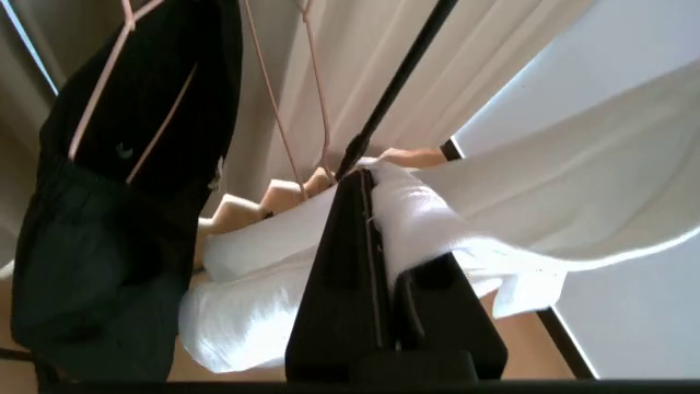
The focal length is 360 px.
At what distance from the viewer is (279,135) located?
952 mm

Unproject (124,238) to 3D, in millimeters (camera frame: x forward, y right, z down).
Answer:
(334, -210, 39)

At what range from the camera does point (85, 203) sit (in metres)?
0.294

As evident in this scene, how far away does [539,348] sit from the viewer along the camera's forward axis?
146.8 centimetres

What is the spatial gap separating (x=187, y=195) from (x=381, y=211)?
36.6 cm

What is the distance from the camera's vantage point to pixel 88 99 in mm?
291

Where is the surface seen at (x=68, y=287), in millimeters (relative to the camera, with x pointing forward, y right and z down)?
(309, -243, 79)

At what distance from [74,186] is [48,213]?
2.8 centimetres

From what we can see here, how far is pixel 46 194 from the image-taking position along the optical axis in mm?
279

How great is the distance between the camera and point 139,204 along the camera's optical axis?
0.334 metres

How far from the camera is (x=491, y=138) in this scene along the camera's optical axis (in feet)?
4.819

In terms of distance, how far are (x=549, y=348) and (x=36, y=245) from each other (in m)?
1.728

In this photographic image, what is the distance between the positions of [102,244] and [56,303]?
6.2 cm

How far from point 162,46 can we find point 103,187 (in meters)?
0.160

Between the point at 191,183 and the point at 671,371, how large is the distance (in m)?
1.597

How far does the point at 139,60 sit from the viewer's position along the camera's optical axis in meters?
0.347

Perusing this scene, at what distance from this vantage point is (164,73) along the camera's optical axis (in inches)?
14.79

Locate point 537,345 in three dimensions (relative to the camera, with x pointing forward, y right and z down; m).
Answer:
(1.476, 0.798, 0.619)
